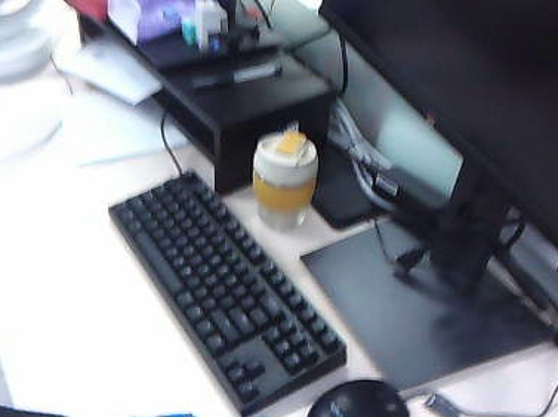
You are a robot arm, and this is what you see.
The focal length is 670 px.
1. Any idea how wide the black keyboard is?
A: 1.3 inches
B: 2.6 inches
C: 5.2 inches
C
